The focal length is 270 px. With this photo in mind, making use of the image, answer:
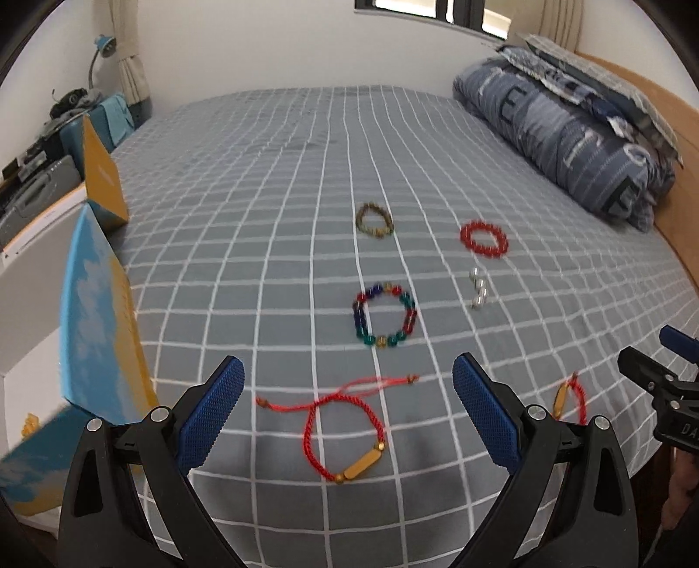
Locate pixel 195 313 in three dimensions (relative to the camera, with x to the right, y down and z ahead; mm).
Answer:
(-149, 26, 233)

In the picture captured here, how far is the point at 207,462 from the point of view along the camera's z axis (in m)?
0.146

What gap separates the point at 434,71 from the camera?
2.794ft

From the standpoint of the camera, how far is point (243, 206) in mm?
367

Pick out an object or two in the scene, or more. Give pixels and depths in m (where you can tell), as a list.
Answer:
- lamp (105,43)
- gold tube (362,464): 0.152 m
- grey checked bedsheet (262,184): 0.422 m
- red bead bracelet (484,239)
- wooden headboard (680,200)
- brown bead bracelet (375,219)

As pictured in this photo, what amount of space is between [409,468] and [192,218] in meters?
0.405

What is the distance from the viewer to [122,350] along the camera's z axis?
0.155 metres

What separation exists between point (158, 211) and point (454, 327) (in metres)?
0.476

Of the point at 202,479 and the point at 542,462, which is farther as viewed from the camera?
the point at 202,479

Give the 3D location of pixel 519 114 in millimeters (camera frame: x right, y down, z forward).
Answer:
(540, -544, 585)

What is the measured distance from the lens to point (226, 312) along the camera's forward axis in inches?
9.29

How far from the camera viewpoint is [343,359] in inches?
8.40

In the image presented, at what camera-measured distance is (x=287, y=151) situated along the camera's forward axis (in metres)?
0.540

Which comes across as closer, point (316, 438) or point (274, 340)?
point (316, 438)

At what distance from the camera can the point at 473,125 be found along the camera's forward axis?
2.579 feet

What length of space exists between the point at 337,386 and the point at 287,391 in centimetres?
3.9

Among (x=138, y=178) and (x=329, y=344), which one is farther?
(x=138, y=178)

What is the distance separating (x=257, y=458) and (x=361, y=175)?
1.468 ft
